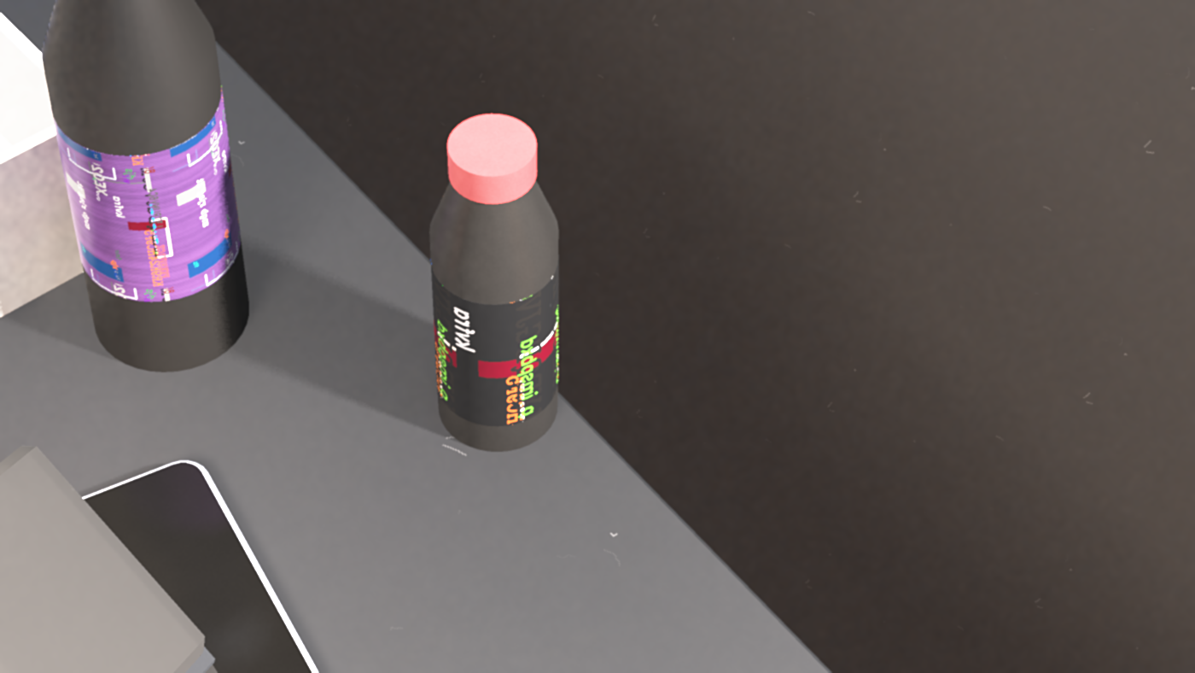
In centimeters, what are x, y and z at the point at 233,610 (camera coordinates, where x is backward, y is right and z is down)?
(-90.3, -12.7, 9.5)

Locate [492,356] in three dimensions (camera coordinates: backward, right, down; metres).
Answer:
(-0.922, -0.037, 0.007)

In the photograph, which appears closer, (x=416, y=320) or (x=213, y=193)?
(x=213, y=193)

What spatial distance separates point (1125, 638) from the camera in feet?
4.148

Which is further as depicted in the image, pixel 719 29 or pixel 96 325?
pixel 719 29

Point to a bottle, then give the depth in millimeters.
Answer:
[495, 289], 895 millimeters

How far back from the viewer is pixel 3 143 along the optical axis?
1062 mm

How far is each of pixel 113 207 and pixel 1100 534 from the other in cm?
54.0

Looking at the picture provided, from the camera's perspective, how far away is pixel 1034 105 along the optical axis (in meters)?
1.125

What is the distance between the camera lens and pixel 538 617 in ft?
2.995

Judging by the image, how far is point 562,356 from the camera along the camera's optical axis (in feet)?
5.447

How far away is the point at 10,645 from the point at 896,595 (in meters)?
0.974

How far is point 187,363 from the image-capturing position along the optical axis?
3.228ft

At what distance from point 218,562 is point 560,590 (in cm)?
12.1

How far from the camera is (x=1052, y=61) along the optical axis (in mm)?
1101

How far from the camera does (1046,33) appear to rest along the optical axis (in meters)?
1.095

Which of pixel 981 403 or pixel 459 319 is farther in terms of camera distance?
pixel 981 403

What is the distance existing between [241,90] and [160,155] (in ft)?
0.628
